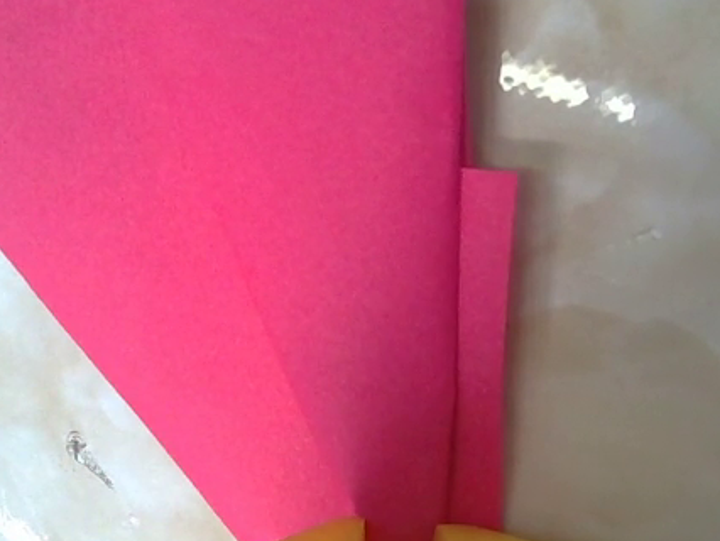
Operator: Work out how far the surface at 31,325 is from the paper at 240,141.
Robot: I get 6.0 centimeters.
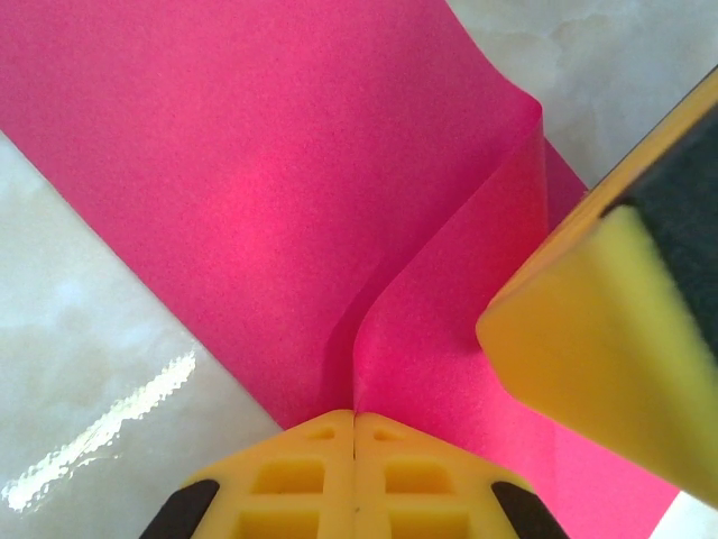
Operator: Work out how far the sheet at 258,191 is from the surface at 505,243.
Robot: I get 6.0 centimeters.
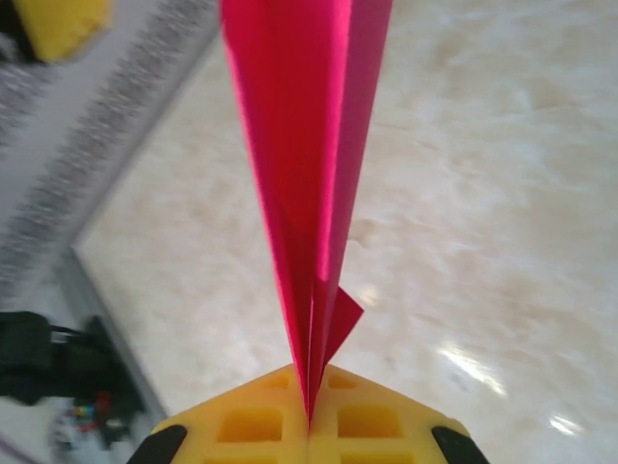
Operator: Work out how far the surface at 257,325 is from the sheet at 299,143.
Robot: I get 35.1 centimeters.
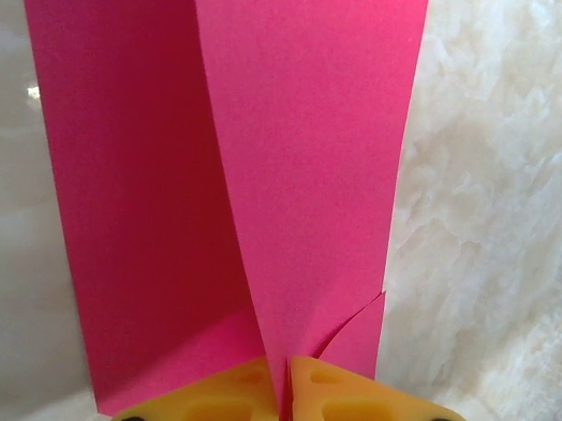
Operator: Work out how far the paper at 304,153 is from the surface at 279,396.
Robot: I get 5.9 centimeters.
